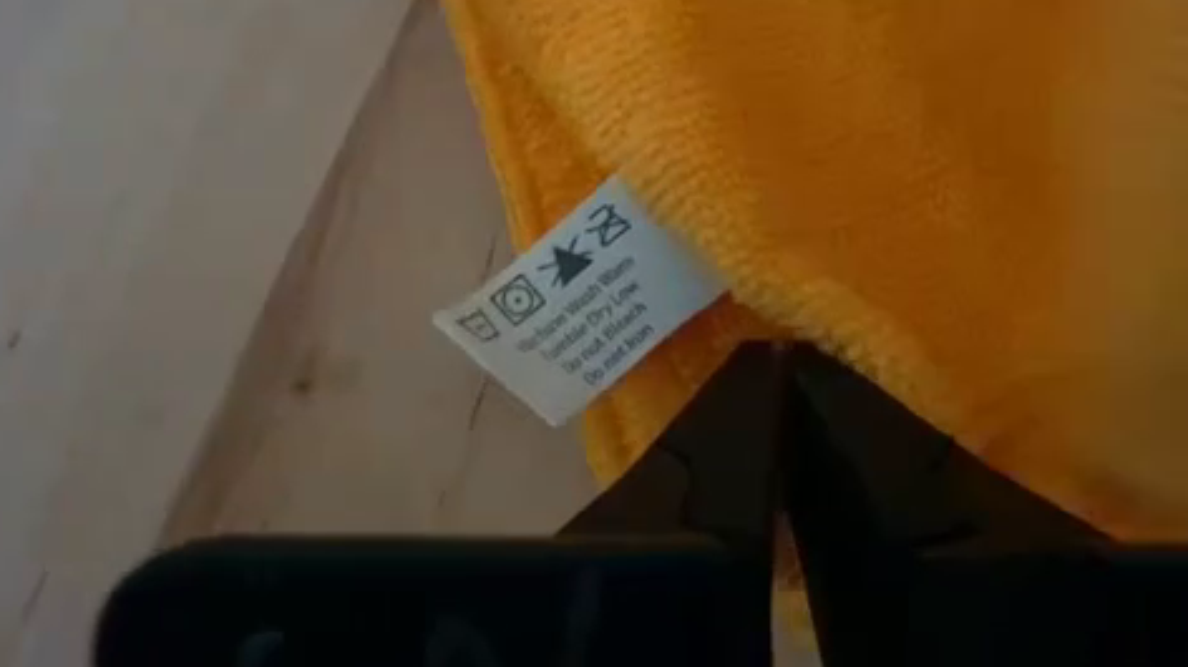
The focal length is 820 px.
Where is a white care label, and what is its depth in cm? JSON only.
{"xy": [582, 300], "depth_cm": 10.1}
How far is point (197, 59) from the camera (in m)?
0.116
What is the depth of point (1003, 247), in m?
0.110
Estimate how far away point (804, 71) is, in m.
0.110
